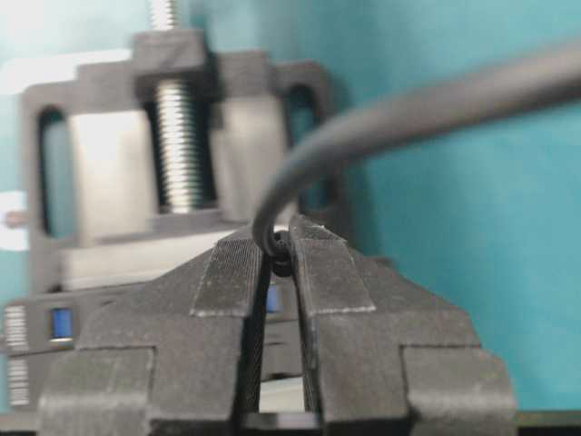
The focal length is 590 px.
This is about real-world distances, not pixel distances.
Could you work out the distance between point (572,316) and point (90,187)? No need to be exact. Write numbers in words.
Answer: twenty-six centimetres
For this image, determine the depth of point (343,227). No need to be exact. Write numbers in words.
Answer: thirty centimetres
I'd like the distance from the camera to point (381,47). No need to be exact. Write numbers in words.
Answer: thirty-four centimetres
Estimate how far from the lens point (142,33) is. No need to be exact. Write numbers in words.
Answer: twenty-eight centimetres
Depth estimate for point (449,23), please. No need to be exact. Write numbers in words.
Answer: thirty-four centimetres
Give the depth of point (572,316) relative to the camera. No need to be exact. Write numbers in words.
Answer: thirty-two centimetres
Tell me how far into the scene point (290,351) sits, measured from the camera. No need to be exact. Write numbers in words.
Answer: twenty-four centimetres
